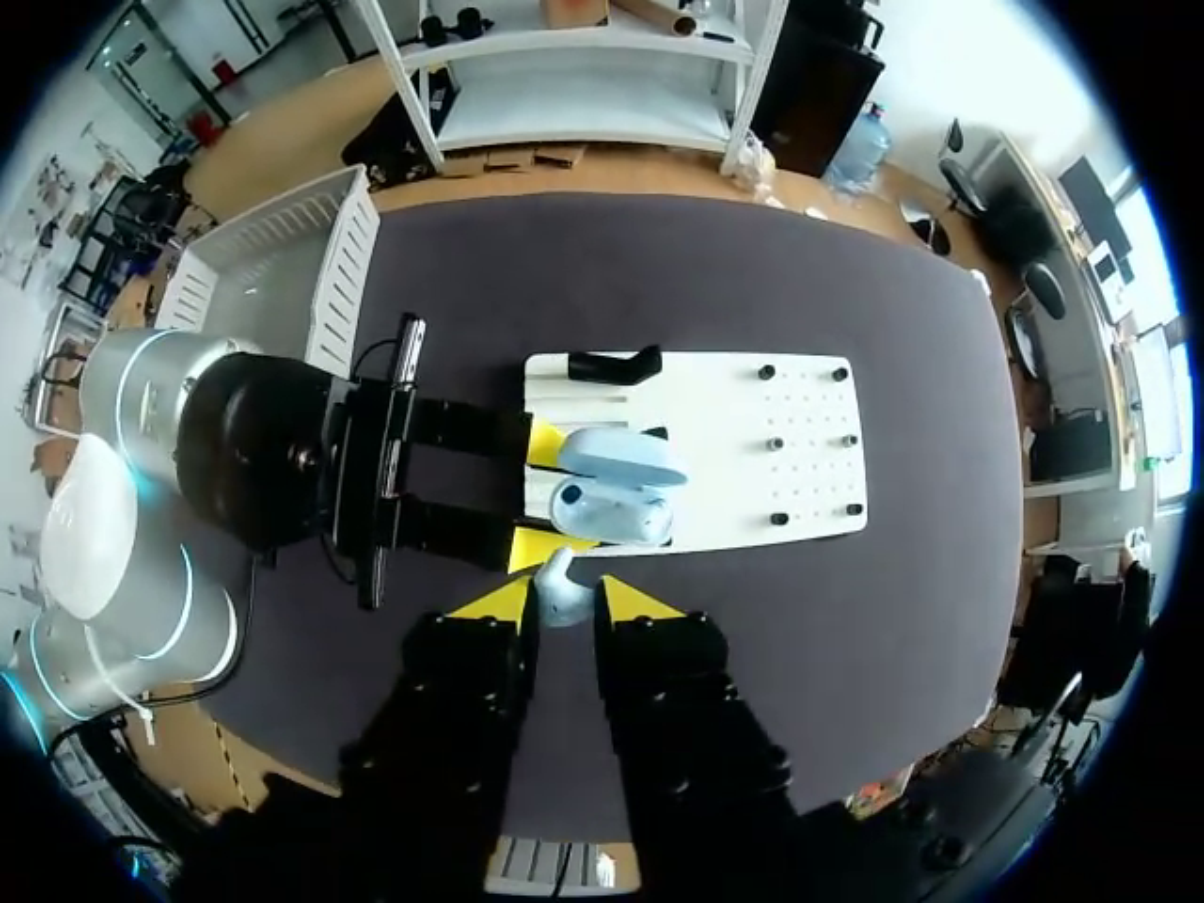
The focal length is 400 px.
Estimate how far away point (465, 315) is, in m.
0.333
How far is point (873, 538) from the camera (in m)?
0.286
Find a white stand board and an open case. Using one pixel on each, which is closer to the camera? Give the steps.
White stand board: at (800, 452), depth: about 29.6 cm
Open case: at (614, 510), depth: about 14.6 cm
Compare the depths: 14.6 < 29.6
Answer: open case
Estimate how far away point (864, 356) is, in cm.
31.6
